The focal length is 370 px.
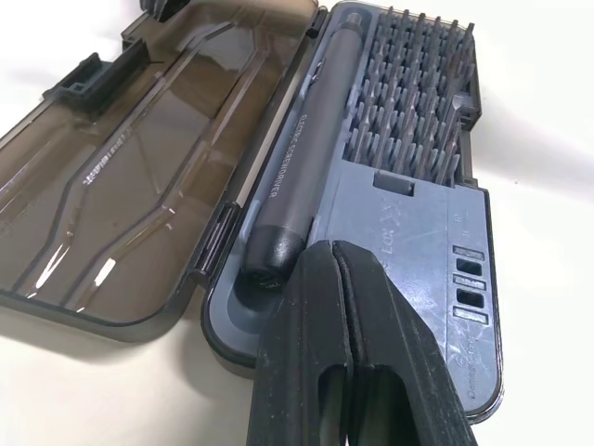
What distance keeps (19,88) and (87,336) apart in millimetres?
115

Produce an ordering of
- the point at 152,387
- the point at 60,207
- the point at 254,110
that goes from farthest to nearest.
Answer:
the point at 254,110
the point at 60,207
the point at 152,387

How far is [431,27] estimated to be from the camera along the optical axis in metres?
0.189

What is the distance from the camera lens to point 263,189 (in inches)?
4.50

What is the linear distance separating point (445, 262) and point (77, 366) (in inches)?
4.10

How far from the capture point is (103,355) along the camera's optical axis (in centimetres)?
9.5

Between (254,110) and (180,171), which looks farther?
(254,110)

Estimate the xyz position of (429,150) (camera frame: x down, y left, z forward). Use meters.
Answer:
(-0.027, -0.049, 0.133)

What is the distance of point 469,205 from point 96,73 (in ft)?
0.514

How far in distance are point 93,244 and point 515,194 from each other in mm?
152

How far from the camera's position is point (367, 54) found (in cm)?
16.8

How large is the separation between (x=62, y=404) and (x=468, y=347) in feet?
0.334

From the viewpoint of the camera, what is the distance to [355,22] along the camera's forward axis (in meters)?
0.181

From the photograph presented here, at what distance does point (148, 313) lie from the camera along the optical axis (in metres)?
0.101

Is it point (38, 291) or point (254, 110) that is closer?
point (38, 291)

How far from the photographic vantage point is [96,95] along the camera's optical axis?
0.148m

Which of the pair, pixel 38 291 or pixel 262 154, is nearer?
pixel 38 291

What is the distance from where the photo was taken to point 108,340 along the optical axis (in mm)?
97

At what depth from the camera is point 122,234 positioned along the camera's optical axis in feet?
0.375

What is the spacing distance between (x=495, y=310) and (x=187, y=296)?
0.279 ft

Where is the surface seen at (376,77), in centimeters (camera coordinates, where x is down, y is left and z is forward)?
(-6.3, -3.4, 15.4)

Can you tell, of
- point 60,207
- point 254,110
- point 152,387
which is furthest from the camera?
point 254,110

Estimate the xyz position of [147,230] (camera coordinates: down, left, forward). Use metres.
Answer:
(0.002, 0.047, 0.116)
